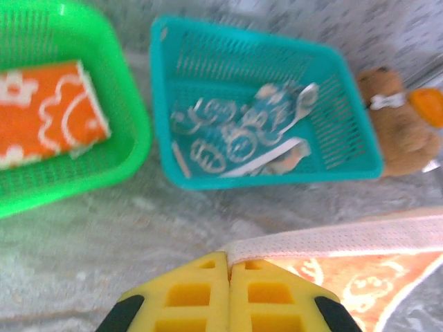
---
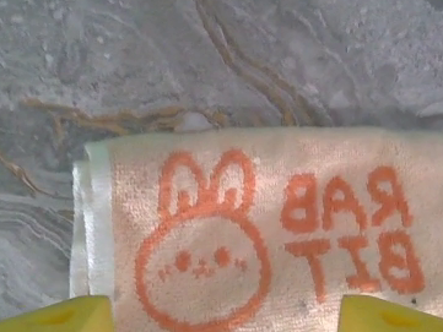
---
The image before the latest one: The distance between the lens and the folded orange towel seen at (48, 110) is 35.7cm.
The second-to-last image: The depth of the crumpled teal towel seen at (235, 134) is 41.6cm.
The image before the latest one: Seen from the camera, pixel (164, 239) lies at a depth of 37.4cm.
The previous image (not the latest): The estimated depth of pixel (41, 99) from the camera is 36.0cm.
